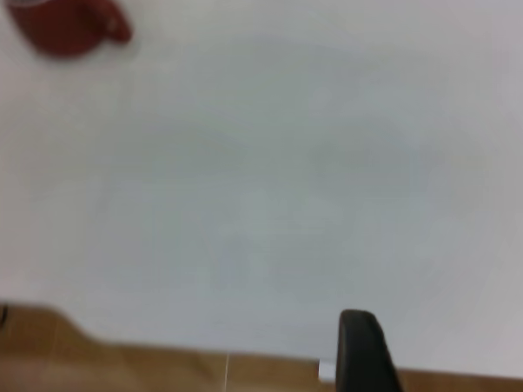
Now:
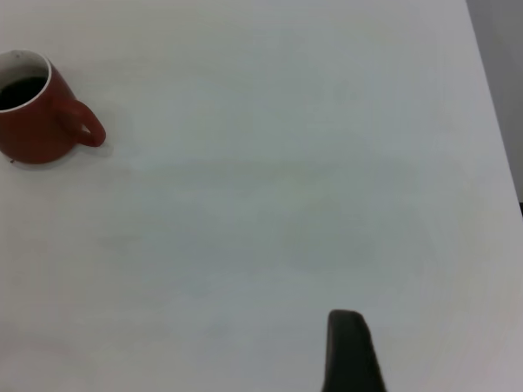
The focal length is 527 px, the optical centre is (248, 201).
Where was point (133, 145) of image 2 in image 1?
[161, 43]
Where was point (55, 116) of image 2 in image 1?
[81, 9]
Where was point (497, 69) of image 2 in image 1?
out of view
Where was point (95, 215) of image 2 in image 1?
[122, 116]
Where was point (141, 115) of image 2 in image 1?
[170, 9]
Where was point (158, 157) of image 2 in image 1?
[186, 57]
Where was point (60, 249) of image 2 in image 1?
[88, 147]
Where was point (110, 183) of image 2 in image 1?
[137, 83]
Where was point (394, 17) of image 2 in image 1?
out of view
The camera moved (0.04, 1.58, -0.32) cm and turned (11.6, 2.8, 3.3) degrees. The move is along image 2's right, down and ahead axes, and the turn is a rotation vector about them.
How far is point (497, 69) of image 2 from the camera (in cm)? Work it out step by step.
Match in image 1: out of view, so can't triangulate
Estimated depth: about 88.4 cm
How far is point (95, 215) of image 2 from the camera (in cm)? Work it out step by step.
Match in image 1: (122, 116)
Lens distortion: small
Corrected for the turn = (122, 116) rotated by (-11.6, -2.8, -3.3) degrees = (94, 231)
Shift in y = 231 - 215 = 16 px
Pixels from centre = 231 - 201 = 30 px
Depth = (focal length * move down - pixels from centre * move ahead) / shift = (527 * 1.58 - 30 * (-0.32)) / 16 = (832.66 - (-9.6)) / 16 = 842.26 / 16 = 52.6 cm
